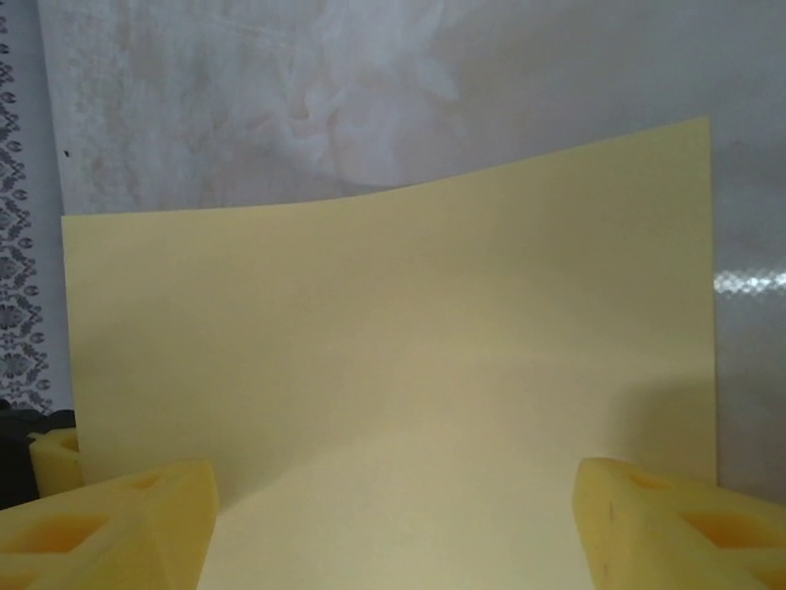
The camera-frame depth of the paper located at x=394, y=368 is 138 millimeters.
